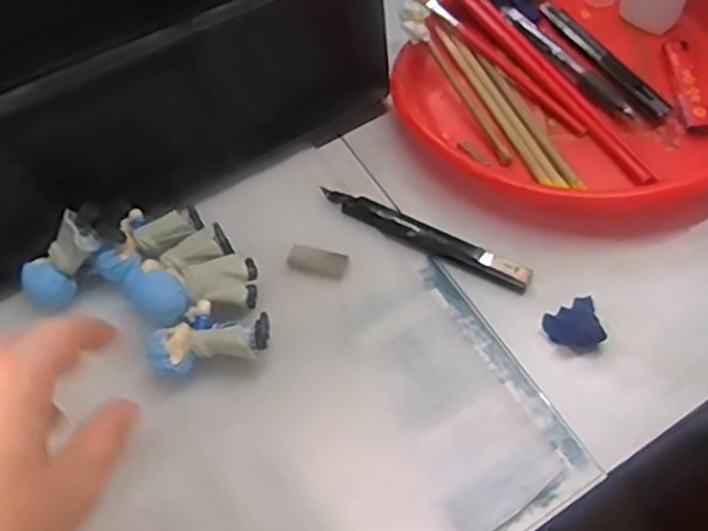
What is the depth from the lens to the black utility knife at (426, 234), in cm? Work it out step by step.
Opposite edges: (323, 192), (530, 284)
Real span across the view ≈ 13.8 cm
Span in the image = √((530 − 323)² + (284 − 192)²) = 227 px
Focal length ≈ 710 px
Distance = focal length × real span ÷ span in the image = 710 × 13.8 ÷ 227 = 43.2 cm
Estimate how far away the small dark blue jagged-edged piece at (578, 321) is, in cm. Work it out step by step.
Opposite edges: (548, 339), (598, 318)
Real span across the view ≈ 3.1 cm
Span in the image = √((598 − 548)² + (339 − 318)²) = 54 px
Distance = focal length × real span ÷ span in the image = 710 × 3.1 ÷ 54 = 40.8 cm
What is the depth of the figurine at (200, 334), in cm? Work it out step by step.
Opposite edges: (145, 350), (269, 321)
Real span across the view ≈ 6.9 cm
Span in the image = √((269 − 145)² + (350 − 321)²) = 127 px
Distance = focal length × real span ÷ span in the image = 710 × 6.9 ÷ 127 = 38.6 cm
